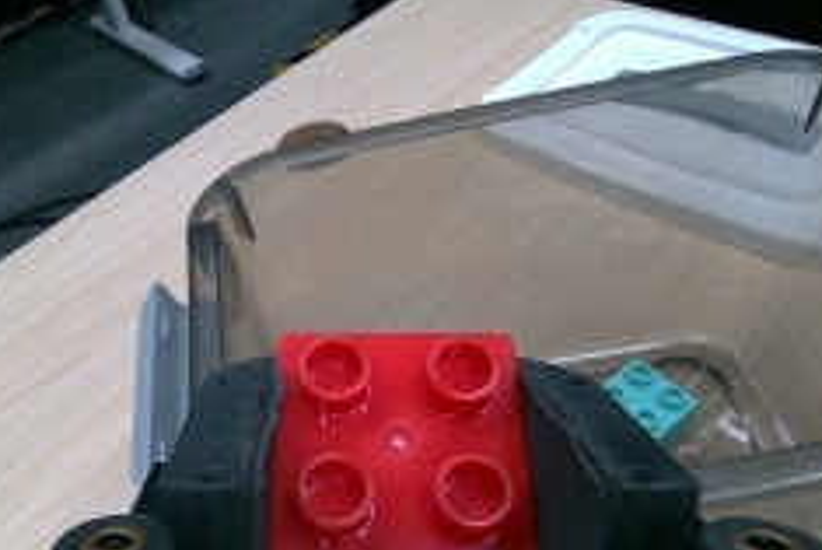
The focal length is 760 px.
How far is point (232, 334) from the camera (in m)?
0.233
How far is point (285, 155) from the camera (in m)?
0.272
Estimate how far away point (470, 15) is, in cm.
57.5
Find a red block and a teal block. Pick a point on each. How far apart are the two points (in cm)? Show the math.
Red block: pixel (397, 446), depth ≈ 9.8 cm
Teal block: pixel (645, 394), depth ≈ 30.9 cm
Difference in the image plane ≈ 12.0 cm
Depth difference = 30.9 - 9.8 = 21.1 cm
Total distance = √(difference in the image plane² + depth difference²) = √(12.0² + 21.1²) = 24.3 cm
